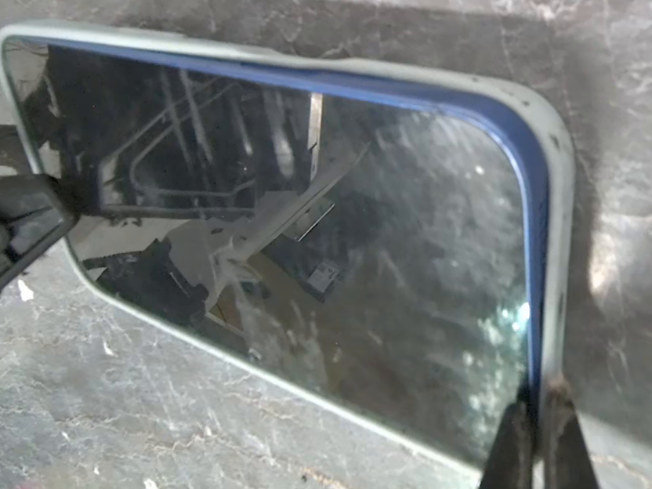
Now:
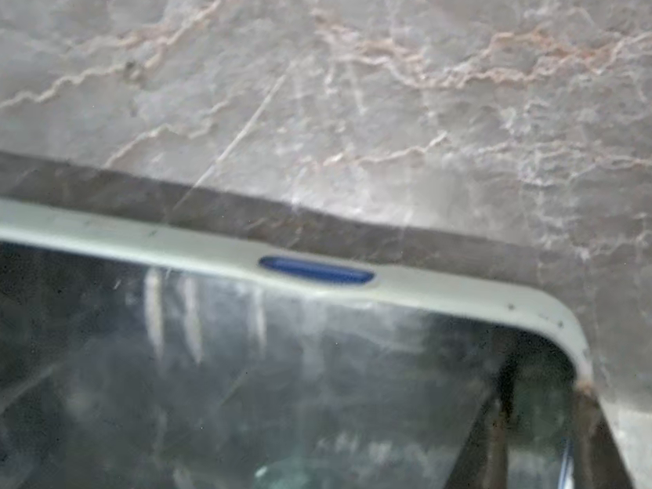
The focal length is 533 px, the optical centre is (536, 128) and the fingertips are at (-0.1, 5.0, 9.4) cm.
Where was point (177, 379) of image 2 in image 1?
[204, 177]
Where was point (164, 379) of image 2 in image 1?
[195, 178]
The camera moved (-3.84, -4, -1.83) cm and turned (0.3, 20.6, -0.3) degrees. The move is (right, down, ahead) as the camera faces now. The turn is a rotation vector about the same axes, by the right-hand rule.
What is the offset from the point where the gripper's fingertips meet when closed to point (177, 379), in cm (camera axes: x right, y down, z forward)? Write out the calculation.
In image 1: (204, 177)
Lens distortion: small
With the camera's turn undone = (204, 177) rotated by (-0.3, -20.6, 0.3) degrees = (-160, 197)
Disparity in x = -160 - 177 = -337 px
Pixels from centre = -160 - 536 = -696 px
Depth = (focal length * move right - pixels from centre * move ahead) / disparity = (533 * (-3.84) - (-696) * (-1.83)) / (-337) = (-2046.72 - 1273.68) / (-337) = -3320.4 / (-337) = 9.9 cm
Right of the camera ≈ -6.7 cm
Down from the camera ≈ 4.4 cm
From the fingertips = (right, down, depth) - fingertips = (-6.7, 4.4, 9.9) - (-0.1, 5.0, 9.4) = (-6.6, -0.6, 0.5) cm
Would the fingertips close on that exact spot? no
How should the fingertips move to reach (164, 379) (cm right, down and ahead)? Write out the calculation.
In image 1: (195, 178)
Lens distortion: small
With the camera's turn undone = (195, 178) rotated by (-0.3, -20.6, 0.3) degrees = (-178, 199)
Disparity in x = -178 - 164 = -342 px
Pixels from centre = -178 - 536 = -714 px
Depth = (focal length * move right - pixels from centre * move ahead) / disparity = (533 * (-3.84) - (-714) * (-1.83)) / (-342) = (-2046.72 - 1306.62) / (-342) = -3353.34 / (-342) = 9.8 cm
Right of the camera ≈ -6.9 cm
Down from the camera ≈ 4.4 cm
From the fingertips = (right, down, depth) - fingertips = (-6.9, 4.4, 9.8) - (-0.1, 5.0, 9.4) = (-6.8, -0.6, 0.4) cm
Would the fingertips close on that exact spot? no
